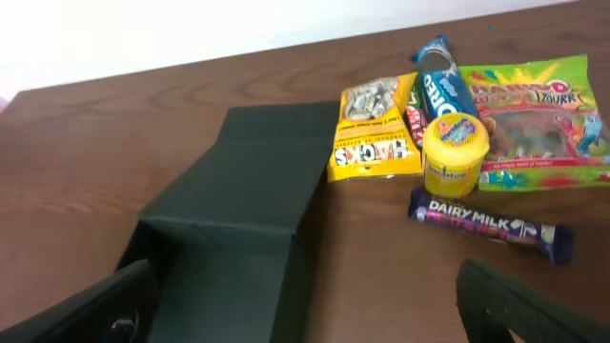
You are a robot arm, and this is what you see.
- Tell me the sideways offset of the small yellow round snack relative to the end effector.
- Right: 13.9 centimeters
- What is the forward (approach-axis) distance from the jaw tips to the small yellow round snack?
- 19.6 centimeters
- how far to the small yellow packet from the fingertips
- 29.3 centimeters
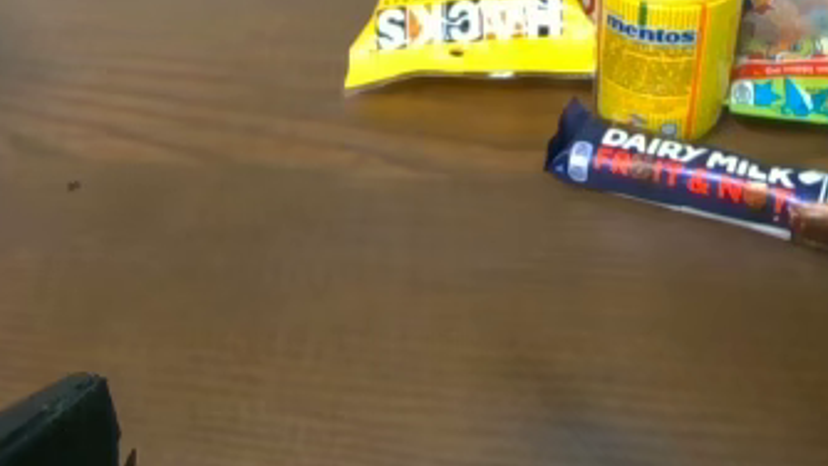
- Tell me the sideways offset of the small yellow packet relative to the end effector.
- Left: 0.9 centimeters
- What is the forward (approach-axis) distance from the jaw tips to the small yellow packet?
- 28.2 centimeters
